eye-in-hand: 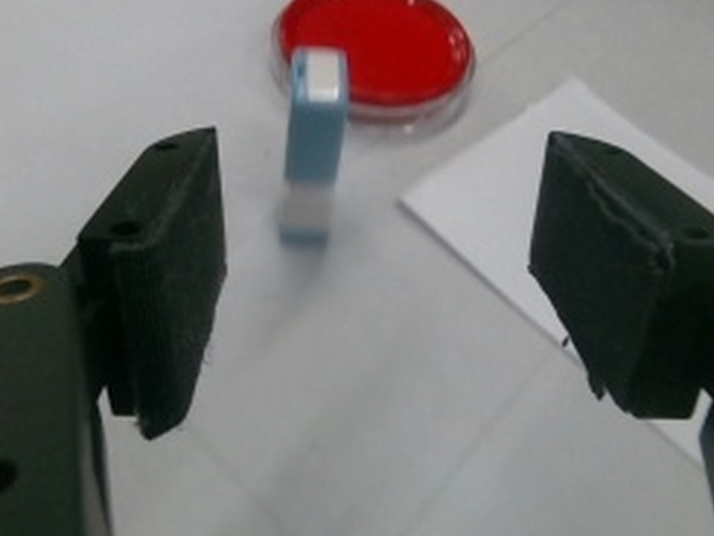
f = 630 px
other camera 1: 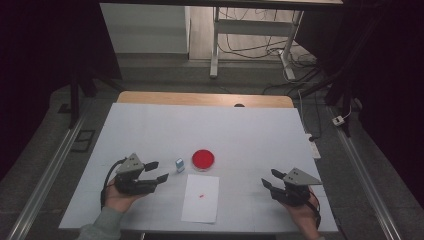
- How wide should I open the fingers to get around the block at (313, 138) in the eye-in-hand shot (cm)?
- Around 1.4 cm, I'd say.
